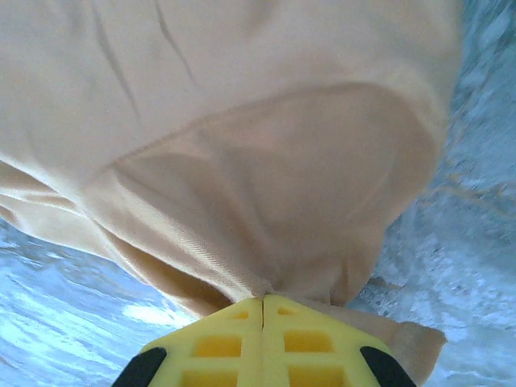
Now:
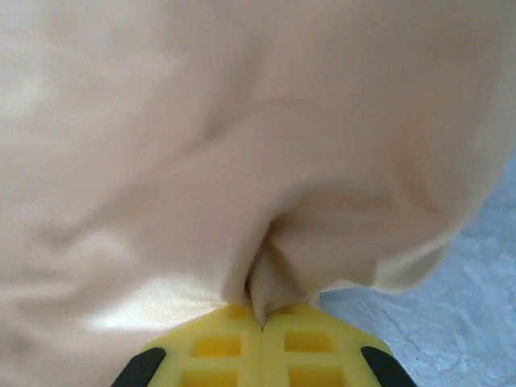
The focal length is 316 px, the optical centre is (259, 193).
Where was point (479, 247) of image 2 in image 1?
out of view
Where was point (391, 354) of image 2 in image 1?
on the gripper
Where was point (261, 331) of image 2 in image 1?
on the gripper
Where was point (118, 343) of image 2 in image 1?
out of view
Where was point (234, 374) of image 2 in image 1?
on the gripper
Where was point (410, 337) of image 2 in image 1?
out of view
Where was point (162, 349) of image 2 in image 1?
on the gripper
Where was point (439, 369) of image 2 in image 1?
out of view
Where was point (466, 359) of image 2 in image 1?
out of view
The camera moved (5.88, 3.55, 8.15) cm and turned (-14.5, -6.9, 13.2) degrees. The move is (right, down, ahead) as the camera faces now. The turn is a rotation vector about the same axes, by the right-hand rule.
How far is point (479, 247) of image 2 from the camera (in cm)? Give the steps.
In image 1: out of view, so can't triangulate
Depth by eye ≈ 9.6 cm
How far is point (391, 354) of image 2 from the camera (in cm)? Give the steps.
In image 1: it moves with the camera, so can't triangulate
Depth by eye ≈ 6.1 cm
